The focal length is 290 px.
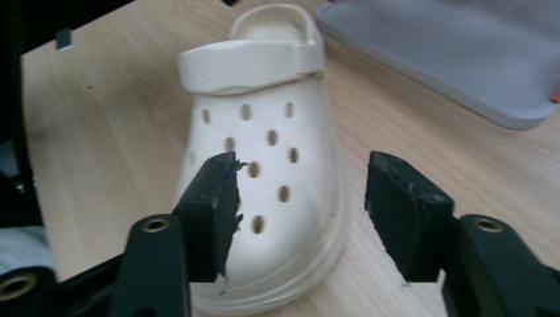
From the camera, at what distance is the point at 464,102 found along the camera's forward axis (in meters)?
0.237

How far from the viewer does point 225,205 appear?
0.084 m

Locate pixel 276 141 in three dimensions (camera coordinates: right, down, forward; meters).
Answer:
(-0.002, -0.009, 0.164)

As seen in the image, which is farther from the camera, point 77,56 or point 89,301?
point 77,56

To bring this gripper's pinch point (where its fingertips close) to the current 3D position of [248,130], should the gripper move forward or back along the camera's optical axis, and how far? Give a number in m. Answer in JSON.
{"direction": "forward", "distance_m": 0.052}

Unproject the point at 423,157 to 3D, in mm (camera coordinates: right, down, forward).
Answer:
(111, 0, 220)

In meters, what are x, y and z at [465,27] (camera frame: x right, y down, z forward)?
(0.182, -0.128, 0.279)

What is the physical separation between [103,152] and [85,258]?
0.100 meters

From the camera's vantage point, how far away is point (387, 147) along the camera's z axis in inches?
9.06

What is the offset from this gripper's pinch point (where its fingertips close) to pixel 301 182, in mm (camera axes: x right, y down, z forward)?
(4, 7, 48)

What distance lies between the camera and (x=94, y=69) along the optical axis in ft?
1.143

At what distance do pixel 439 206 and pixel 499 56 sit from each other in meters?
0.261

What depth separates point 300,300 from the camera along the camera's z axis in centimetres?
17.9

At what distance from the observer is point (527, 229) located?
0.183 metres

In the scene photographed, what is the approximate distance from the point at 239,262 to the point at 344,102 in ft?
0.572

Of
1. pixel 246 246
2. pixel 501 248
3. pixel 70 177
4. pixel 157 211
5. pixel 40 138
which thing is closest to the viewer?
pixel 501 248

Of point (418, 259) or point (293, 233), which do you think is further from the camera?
point (293, 233)

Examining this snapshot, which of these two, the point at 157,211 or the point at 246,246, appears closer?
the point at 246,246

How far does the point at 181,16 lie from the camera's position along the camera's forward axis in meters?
0.383

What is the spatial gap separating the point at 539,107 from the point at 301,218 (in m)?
0.206

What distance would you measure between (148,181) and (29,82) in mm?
251

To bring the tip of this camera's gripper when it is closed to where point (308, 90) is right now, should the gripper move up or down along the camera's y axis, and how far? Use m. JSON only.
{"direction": "up", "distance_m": 0.048}

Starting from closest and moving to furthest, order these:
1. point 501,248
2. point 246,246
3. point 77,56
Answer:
point 501,248 → point 246,246 → point 77,56

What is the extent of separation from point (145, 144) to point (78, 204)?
0.244ft

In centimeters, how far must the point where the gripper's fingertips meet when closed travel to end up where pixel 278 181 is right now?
4.5

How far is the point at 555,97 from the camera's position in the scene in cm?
21.3

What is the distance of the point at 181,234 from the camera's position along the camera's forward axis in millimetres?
67
